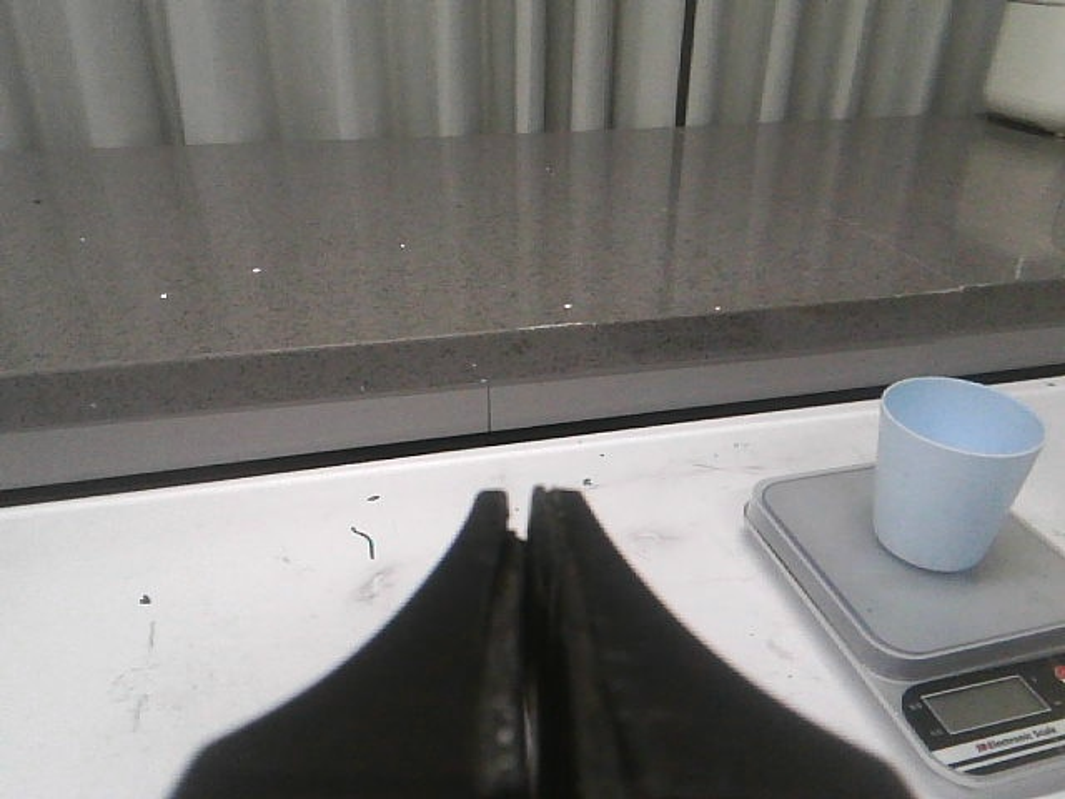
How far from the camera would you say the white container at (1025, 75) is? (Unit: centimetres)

113.9 centimetres.

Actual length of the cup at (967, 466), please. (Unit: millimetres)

100 millimetres.

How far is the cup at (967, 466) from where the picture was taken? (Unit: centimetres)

39.0 centimetres.

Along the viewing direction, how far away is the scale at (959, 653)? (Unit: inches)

15.3 inches.

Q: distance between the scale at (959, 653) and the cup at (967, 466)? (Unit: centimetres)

8.8 centimetres.

